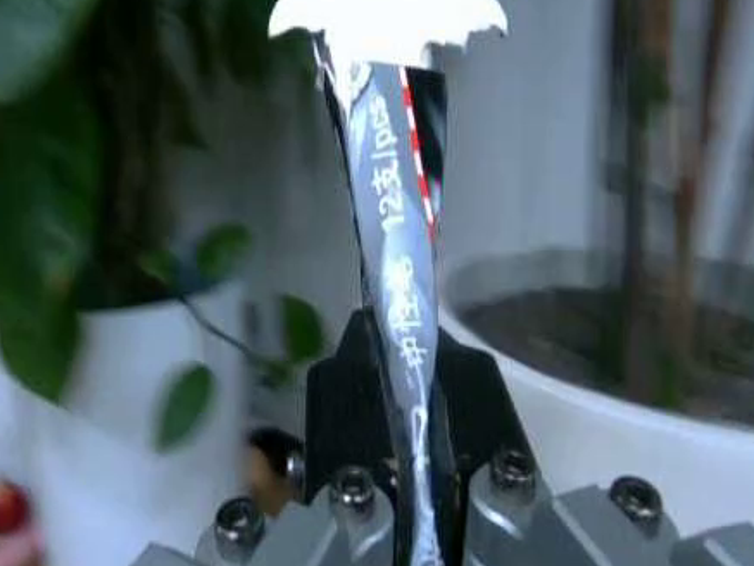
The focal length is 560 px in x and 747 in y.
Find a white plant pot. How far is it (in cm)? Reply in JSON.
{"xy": [114, 496], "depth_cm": 81.1}
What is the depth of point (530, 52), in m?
0.81
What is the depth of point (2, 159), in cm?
59.4
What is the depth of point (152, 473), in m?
0.82
